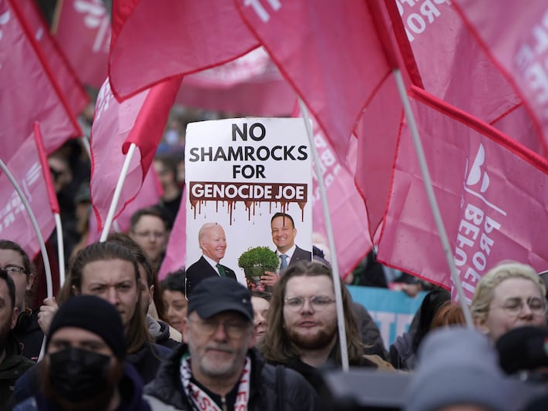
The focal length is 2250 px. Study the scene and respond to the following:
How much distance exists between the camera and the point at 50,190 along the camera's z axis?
15.1m

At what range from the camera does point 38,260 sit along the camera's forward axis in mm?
15909

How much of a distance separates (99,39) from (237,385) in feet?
46.1

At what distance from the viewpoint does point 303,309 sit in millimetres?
11179

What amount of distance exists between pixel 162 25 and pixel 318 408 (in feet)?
9.47

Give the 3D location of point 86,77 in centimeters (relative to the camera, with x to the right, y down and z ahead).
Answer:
(-194, -133, 2328)

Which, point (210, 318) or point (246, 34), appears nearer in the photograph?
point (210, 318)

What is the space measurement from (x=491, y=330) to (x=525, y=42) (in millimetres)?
2364

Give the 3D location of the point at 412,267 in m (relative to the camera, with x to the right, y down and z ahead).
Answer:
(0.79, 0.35, 12.86)

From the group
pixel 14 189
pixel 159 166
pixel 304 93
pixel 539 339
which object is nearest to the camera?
pixel 539 339

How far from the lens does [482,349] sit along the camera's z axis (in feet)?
21.8

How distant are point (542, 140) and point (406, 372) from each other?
5.19 meters

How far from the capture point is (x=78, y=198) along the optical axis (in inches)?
811

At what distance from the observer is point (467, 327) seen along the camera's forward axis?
9772mm

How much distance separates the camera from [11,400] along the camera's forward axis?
987cm

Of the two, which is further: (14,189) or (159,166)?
(159,166)

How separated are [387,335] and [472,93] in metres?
3.05

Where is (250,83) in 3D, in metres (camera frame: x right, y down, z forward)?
(-0.26, -1.35, 24.81)

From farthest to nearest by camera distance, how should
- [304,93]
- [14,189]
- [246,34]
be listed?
[14,189] > [246,34] > [304,93]

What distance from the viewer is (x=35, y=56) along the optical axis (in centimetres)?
1632

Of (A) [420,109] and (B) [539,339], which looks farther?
(A) [420,109]

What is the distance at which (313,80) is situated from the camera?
9820 millimetres

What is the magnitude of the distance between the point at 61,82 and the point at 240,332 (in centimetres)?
1016
